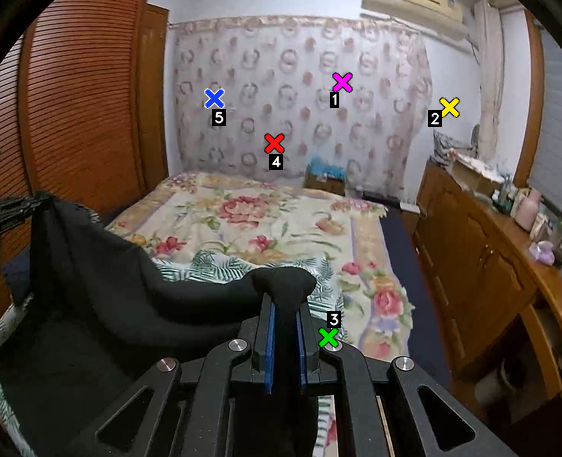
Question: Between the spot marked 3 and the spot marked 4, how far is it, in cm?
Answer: 141.4 cm.

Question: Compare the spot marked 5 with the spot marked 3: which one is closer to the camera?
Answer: The spot marked 3.

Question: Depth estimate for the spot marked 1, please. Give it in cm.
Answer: 116.9 cm.

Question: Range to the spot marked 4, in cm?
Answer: 137.8 cm.

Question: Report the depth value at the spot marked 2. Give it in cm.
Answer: 115.6 cm.

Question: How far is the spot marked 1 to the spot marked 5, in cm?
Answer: 77.4 cm.

